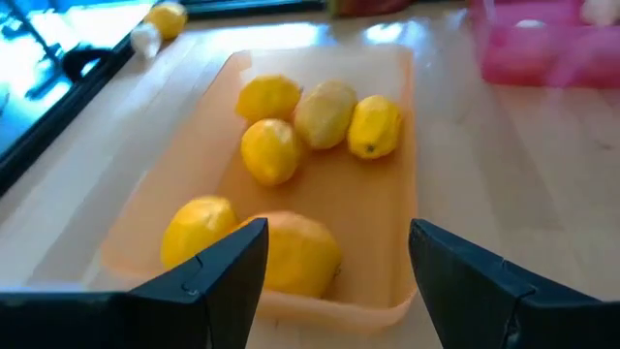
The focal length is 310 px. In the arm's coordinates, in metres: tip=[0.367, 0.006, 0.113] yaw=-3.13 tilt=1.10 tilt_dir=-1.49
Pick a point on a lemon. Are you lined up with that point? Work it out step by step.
Lemon: at (203, 222)
Where the gripper would land if lowered vertically: (349, 299)
Offset right in the picture ~ -0.091 m
Offset up in the picture ~ 0.058 m
Picture right, in the arm's axes = (cos(yaw), sin(yaw)) = (cos(-3.13), sin(-3.13)) = (-1.000, -0.012)
Picture up, in the arm's axes = (-sin(yaw), cos(yaw)) = (0.012, -1.000)
Move = offset right * picture right + offset up * picture up = -0.091 * (-1.000, -0.012) + 0.058 * (0.012, -1.000) = (0.092, -0.057) m
Target = tip + move = (0.367, 0.006) + (0.092, -0.057) = (0.459, -0.051) m
Length of the move = sqrt(0.092**2 + (-0.057)**2) = 0.108 m
Lined up (within 0.02 m)? 0.108 >= 0.02, so no
